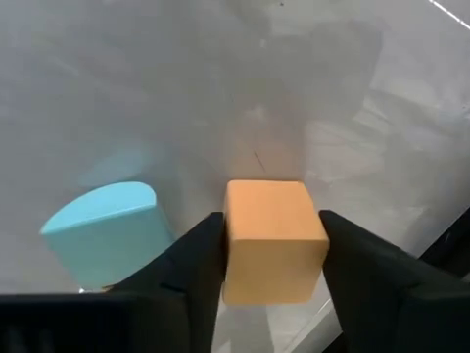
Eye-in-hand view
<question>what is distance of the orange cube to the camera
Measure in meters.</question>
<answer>0.092 m from the camera.</answer>
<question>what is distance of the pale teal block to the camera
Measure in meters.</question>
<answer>0.108 m from the camera.</answer>
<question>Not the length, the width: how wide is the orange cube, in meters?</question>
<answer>About 0.029 m across.</answer>
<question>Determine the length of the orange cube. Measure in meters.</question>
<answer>I'd say 0.042 m.</answer>
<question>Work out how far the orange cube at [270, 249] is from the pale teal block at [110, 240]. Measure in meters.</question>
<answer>approx 0.056 m</answer>
